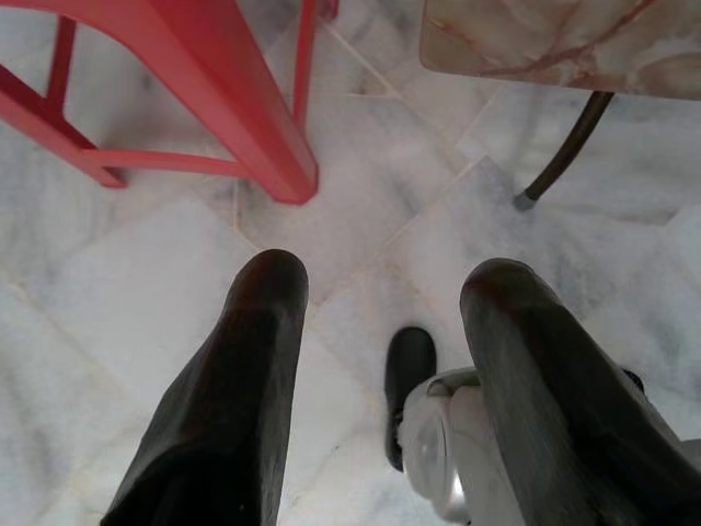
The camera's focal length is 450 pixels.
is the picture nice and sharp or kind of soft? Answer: a bit soft and grainy
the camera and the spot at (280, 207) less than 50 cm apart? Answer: No
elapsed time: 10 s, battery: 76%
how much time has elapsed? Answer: 10 seconds have elapsed.
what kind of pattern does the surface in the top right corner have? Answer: it has a marbled pattern with brownish-red veins and pale patches.
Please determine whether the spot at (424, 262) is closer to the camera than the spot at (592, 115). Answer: No
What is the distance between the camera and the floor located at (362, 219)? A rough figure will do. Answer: About 66 cm
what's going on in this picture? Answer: two dark gripper fingers point out over a pale tiled floor, with red plastic furniture legs, the corner of a marbled surface and a dark shoe in view.
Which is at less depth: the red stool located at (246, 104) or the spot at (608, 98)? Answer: The red stool located at (246, 104)
